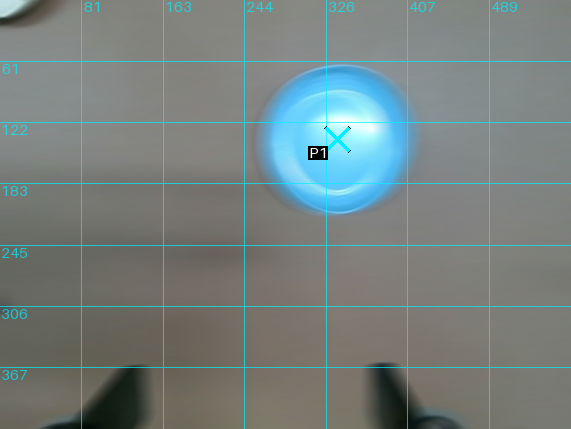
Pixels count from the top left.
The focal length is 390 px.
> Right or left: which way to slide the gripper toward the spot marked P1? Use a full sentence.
The lateral correction needed for the spot marked P1 is to the right.
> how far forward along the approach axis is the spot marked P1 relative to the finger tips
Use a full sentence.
The approach-axis offset between the TCP and the spot marked P1 is 15.4 inches.
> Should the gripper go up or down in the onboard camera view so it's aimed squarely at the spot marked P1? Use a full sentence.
To point right at the spot marked P1, the image-frame shift for the gripper is up.
